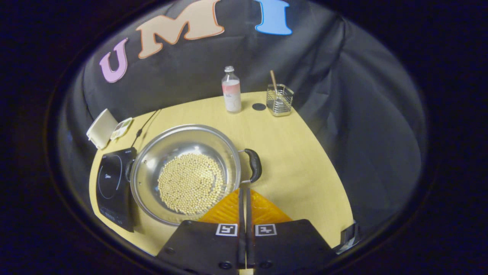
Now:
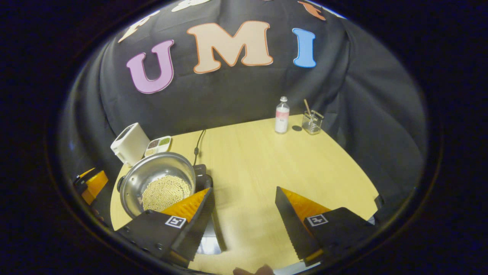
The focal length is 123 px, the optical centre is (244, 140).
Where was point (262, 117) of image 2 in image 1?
[220, 94]
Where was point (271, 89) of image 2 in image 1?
[227, 61]
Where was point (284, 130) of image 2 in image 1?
[234, 108]
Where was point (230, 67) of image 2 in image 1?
[173, 45]
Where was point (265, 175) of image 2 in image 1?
[185, 165]
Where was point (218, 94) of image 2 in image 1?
[166, 73]
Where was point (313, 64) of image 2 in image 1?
[287, 31]
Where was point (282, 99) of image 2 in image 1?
[226, 69]
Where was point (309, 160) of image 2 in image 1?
hidden
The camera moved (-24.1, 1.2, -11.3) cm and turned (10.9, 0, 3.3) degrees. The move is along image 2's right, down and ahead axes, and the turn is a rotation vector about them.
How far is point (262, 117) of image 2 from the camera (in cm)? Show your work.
Match in image 1: (220, 94)
Lens distortion: too large to triangulate
Estimated depth: about 72.1 cm
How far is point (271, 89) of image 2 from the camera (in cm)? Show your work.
Match in image 1: (227, 61)
Lens distortion: too large to triangulate
Estimated depth: about 59.8 cm
